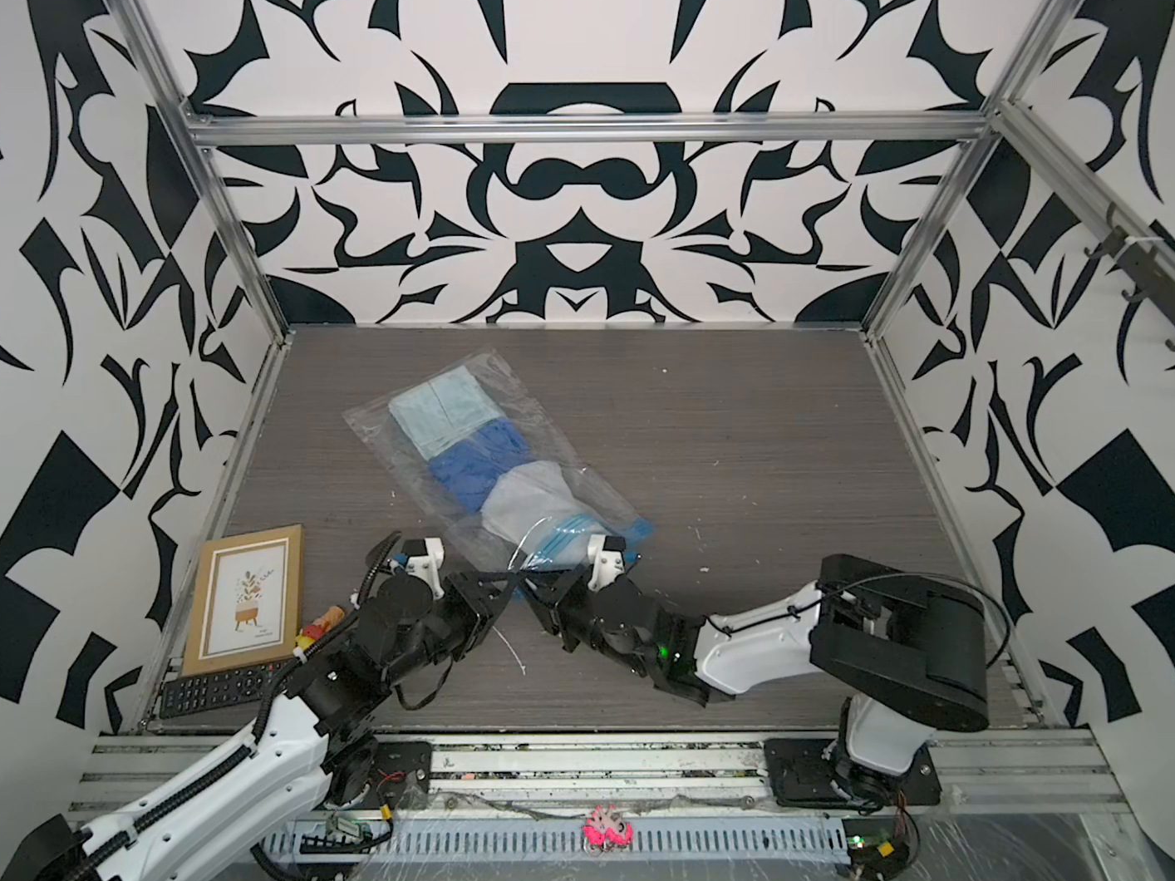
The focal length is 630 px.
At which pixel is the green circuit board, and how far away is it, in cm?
(878, 850), 71.3 cm
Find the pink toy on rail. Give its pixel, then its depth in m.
(602, 827), 0.712 m
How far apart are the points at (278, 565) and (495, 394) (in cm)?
43.3
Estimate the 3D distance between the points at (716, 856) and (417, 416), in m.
0.723
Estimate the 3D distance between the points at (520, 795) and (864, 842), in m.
0.401
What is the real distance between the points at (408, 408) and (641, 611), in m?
0.574
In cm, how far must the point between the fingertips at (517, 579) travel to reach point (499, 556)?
3.8
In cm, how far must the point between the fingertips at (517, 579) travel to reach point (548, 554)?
5.1
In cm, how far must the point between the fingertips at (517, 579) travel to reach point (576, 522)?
10.7
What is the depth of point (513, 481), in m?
0.923
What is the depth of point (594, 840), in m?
0.711
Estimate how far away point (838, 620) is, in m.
0.514
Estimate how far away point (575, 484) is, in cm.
99.4
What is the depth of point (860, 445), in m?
1.080
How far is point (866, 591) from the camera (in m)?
0.496
